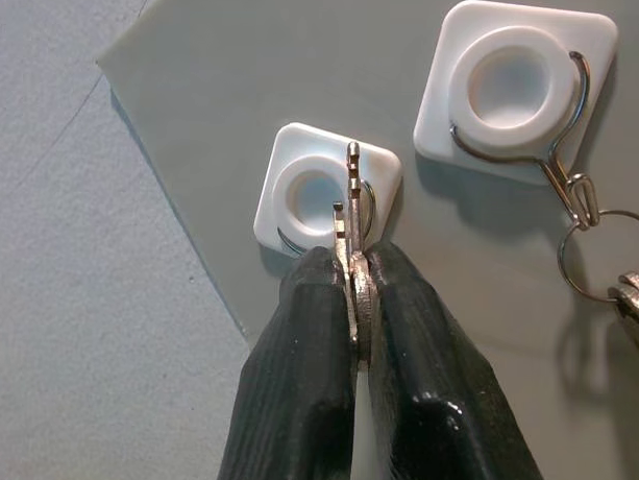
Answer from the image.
Q: At which pixel can you see a metal key, and how far away, in centimetres?
A: (353, 238), 11 cm
Q: depth from camera for the point at (590, 397)
A rough figure will do. Answer in a sentence.
A: The point at (590, 397) sits about 11 cm away.
